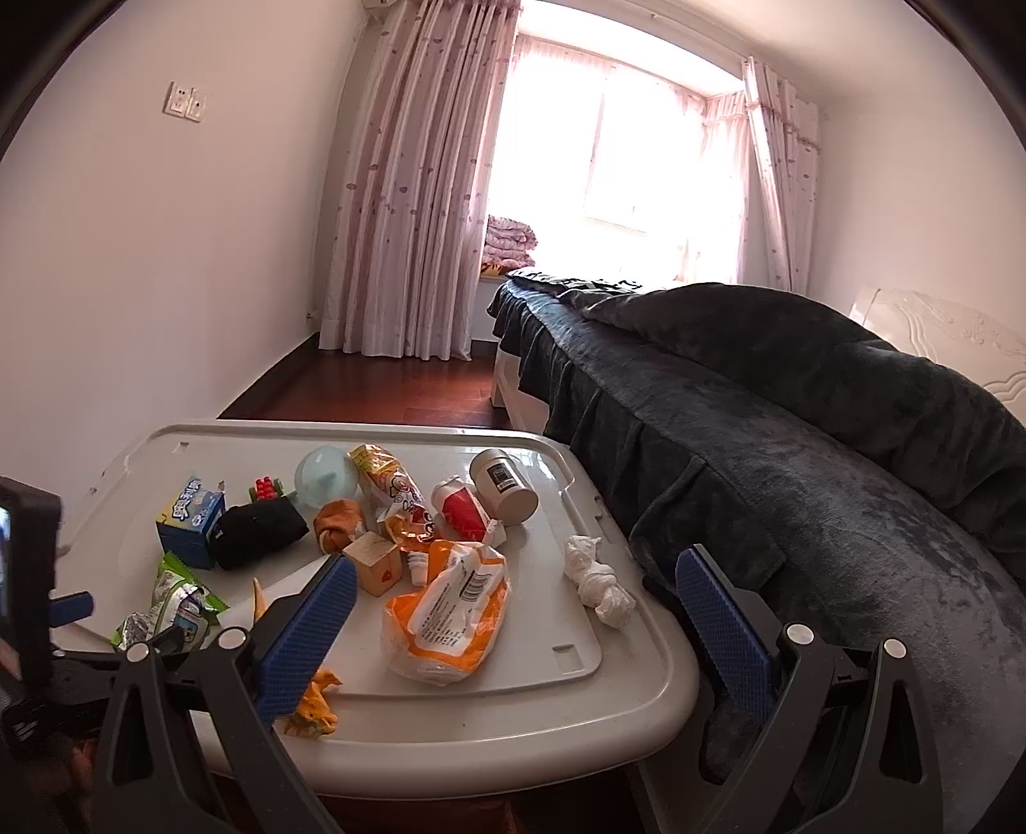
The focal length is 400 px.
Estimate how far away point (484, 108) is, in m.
1.40
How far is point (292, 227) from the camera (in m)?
1.28
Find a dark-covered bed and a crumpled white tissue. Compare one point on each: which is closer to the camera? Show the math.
Dark-covered bed: at (802, 417), depth ≈ 38.0 cm
Crumpled white tissue: at (597, 581), depth ≈ 30.0 cm
Depths: 30.0 < 38.0
Closer: crumpled white tissue
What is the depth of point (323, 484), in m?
0.34
